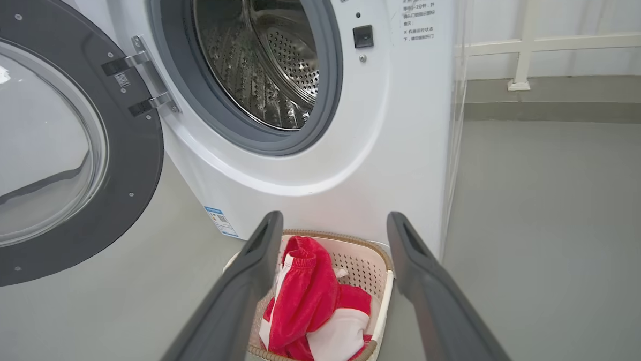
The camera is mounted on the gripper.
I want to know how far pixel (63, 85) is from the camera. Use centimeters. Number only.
38.3

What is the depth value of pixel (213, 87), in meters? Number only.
0.524

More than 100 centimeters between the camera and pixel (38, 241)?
nope

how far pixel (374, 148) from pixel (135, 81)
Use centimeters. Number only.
43.7

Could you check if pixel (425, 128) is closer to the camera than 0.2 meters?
nope

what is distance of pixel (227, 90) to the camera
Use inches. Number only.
21.9

